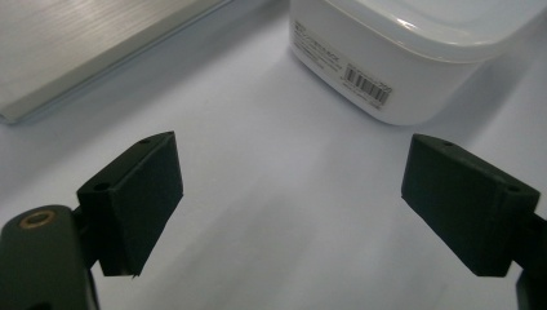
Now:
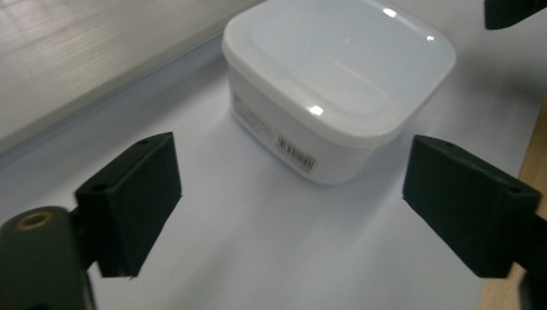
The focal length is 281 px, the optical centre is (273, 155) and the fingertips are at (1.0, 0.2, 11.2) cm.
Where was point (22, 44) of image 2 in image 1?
out of view
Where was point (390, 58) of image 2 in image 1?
out of view
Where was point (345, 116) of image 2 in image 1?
[437, 24]
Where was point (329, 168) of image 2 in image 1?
[408, 100]
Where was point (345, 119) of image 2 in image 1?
[437, 26]
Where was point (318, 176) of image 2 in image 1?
[391, 113]
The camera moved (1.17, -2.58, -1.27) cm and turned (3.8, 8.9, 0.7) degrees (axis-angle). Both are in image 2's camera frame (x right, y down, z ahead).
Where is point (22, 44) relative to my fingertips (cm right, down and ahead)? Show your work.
Same point in image 1: out of view, so can't triangulate
Estimated depth ≈ 19.6 cm
Right of the camera ≈ -17.7 cm
Down from the camera ≈ -7.8 cm
From the fingertips = (right, down, depth) - fingertips = (-17.7, -7.8, 19.6) - (1.0, 0.2, 11.2) = (-18.7, -8.0, 8.4) cm
Is that point where the fingertips would close? no
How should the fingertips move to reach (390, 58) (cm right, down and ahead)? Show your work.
Same point in image 1: out of view, so can't triangulate
Estimated depth ≈ 16.1 cm
Right of the camera = (x - centre x) * depth / focal length = (390 - 273) * 16.1 / 281 = 6.7 cm
Down from the camera = (y - centre y) * depth / focal length = (58 - 155) * 16.1 / 281 = -5.6 cm
From the fingertips = (right, down, depth) - fingertips = (6.7, -5.6, 16.1) - (1.0, 0.2, 11.2) = (5.7, -5.8, 4.9) cm
Is that point where the fingertips would close? no
